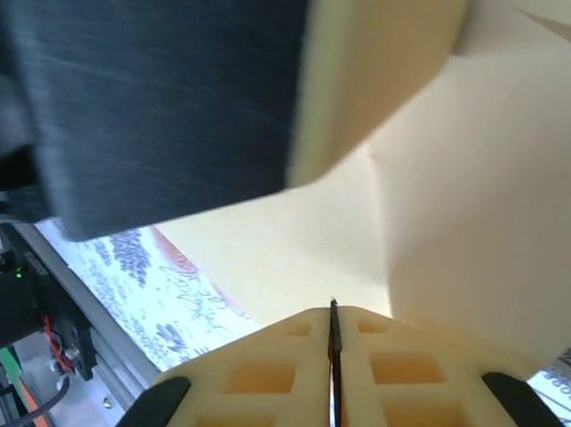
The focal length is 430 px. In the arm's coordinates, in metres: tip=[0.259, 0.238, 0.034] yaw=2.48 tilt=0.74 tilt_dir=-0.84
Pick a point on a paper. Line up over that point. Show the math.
Paper: at (492, 184)
Where the gripper would land: (393, 280)
Offset right in the picture ~ 0.023 m
Offset up in the picture ~ 0.032 m
Picture right, in the arm's axes = (cos(yaw), sin(yaw)) = (cos(2.48), sin(2.48)) = (-0.789, 0.614)
Picture up, in the arm's axes = (-sin(yaw), cos(yaw)) = (-0.614, -0.789)
Move = offset right * picture right + offset up * picture up = 0.023 * (-0.789, 0.614) + 0.032 * (-0.614, -0.789) = (-0.038, -0.011) m
New position = tip + move = (0.259, 0.238) + (-0.038, -0.011) = (0.221, 0.227) m
Length of the move = sqrt((-0.038)**2 + (-0.011)**2) = 0.040 m
Lined up before the move (within 0.02 m)? 0.040 >= 0.02, so no
